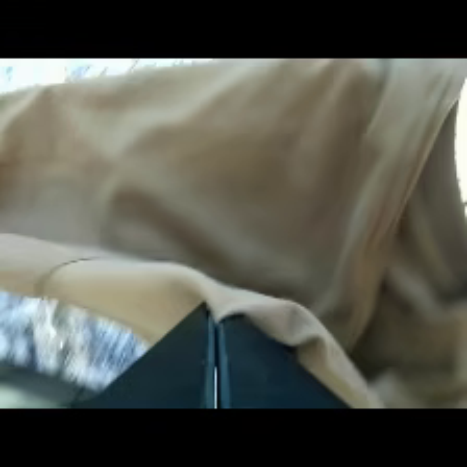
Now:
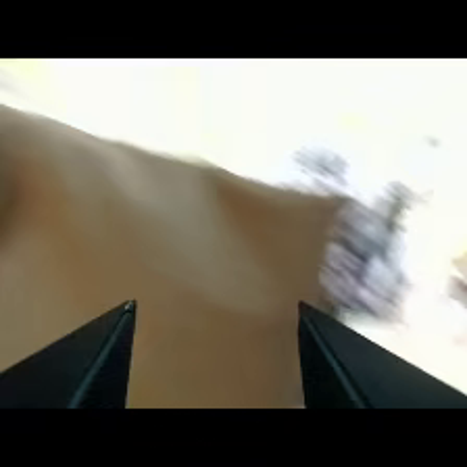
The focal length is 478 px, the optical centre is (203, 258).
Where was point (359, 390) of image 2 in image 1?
on the gripper
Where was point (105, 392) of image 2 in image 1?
on the gripper
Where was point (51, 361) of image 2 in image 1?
on the gripper
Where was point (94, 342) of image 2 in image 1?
on the gripper
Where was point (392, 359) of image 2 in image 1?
on the gripper
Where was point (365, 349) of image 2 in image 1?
on the gripper
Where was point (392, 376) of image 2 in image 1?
on the gripper
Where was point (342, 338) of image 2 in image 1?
on the gripper
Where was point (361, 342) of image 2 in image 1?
on the gripper
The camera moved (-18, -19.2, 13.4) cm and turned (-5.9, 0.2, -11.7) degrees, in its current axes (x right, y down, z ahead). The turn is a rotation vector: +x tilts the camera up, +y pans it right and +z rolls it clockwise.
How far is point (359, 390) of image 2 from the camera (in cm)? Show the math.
Match in image 1: it moves with the camera, so can't triangulate
Depth: about 11.3 cm
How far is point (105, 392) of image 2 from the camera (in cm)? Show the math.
Match in image 1: it moves with the camera, so can't triangulate
Depth: about 13.5 cm
